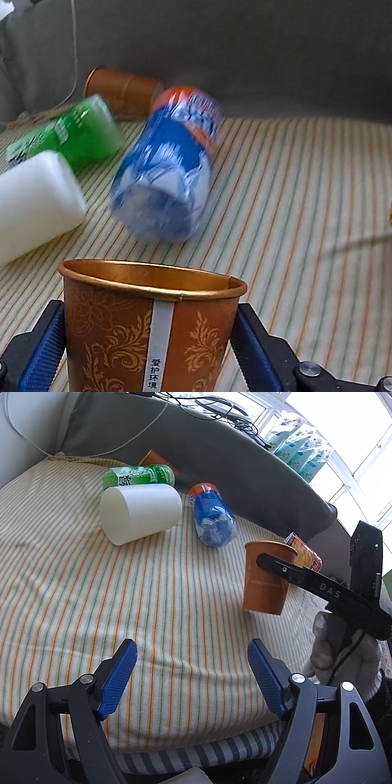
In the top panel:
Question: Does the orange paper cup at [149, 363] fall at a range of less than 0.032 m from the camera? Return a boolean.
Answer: false

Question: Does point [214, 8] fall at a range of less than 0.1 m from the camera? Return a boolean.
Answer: false

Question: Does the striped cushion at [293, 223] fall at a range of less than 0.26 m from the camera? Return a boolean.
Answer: true

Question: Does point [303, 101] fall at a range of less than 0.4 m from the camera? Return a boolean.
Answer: true

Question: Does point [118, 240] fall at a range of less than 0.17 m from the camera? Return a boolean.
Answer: false

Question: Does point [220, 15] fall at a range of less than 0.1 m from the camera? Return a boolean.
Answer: false

